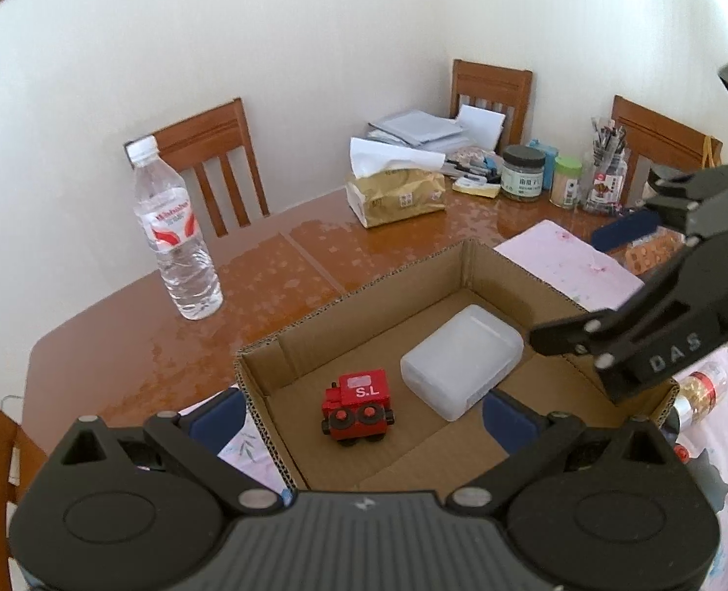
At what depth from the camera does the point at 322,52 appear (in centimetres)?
105.1

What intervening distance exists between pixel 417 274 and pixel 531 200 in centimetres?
33.5

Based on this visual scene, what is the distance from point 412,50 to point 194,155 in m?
0.94

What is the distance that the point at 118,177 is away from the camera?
88.6 cm

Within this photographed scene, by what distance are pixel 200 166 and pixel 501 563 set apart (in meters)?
1.17

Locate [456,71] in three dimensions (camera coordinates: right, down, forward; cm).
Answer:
(38.1, -93.3, 127.3)

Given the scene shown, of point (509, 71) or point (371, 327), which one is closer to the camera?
point (371, 327)

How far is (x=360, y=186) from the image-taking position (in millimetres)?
502

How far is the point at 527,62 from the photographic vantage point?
1.02m

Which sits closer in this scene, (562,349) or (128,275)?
(562,349)

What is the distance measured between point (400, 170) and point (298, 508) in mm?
508

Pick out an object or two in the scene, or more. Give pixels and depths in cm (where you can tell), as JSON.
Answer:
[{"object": "water bottle", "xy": [179, 232]}, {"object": "open cardboard box", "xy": [516, 276], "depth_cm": 31.1}, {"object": "translucent white plastic box", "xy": [461, 359], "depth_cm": 26.3}, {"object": "red toy train", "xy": [359, 410], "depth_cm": 25.4}, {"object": "gold tissue pack", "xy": [399, 196], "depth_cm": 50.0}]

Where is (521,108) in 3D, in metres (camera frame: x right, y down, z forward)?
(0.571, -0.686, 1.109)

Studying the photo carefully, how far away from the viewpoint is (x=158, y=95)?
836 millimetres

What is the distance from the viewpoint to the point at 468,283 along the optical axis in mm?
381

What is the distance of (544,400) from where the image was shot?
0.862 feet

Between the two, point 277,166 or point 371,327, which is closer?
point 371,327

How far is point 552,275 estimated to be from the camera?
399mm
